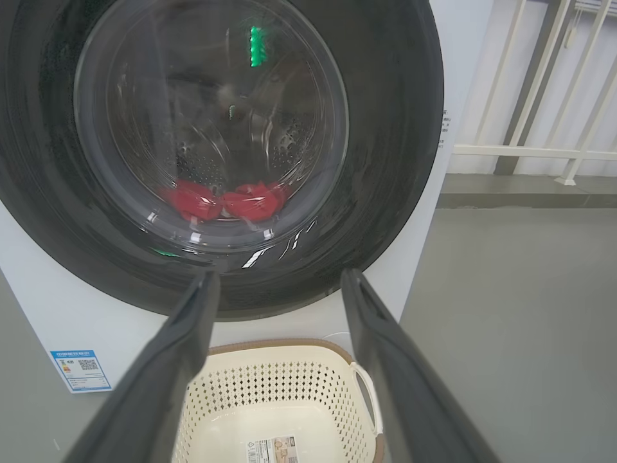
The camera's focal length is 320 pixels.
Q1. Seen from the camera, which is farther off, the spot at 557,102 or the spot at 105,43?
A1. The spot at 557,102 lies farther out.

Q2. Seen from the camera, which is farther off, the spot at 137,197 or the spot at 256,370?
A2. The spot at 256,370 lies farther out.

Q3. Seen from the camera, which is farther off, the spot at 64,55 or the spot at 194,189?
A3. The spot at 194,189 lies farther out.

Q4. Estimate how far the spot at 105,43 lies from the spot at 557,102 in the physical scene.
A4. Somewhere around 159.7 centimetres.

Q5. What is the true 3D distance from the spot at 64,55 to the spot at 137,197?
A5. Looks like 16.3 centimetres.

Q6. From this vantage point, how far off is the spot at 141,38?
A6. Maybe 32.6 centimetres.

